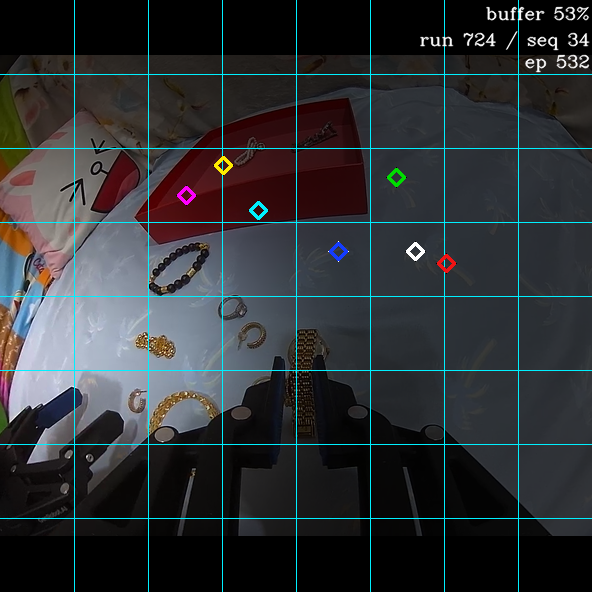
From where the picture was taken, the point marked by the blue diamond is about 184mm away.
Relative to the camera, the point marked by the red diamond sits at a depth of 153mm.
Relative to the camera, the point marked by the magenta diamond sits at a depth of 312mm.
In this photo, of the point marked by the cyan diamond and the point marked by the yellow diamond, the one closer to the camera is the point marked by the cyan diamond.
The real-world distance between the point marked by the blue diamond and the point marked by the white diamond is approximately 58mm.
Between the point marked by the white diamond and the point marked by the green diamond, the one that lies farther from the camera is the point marked by the green diamond.
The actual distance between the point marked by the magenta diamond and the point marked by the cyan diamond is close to 171mm.
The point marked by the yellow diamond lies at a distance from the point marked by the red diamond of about 340mm.
